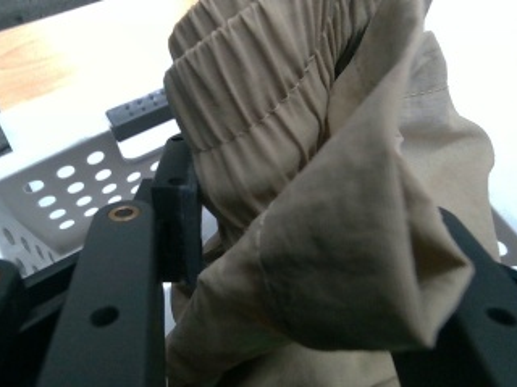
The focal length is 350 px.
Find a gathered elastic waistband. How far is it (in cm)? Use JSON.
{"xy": [270, 104], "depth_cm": 8.4}
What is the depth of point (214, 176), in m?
0.09
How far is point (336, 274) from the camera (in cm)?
5.9
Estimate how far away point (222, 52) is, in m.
0.08
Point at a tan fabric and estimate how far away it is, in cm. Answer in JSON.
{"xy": [327, 266], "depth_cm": 6.0}
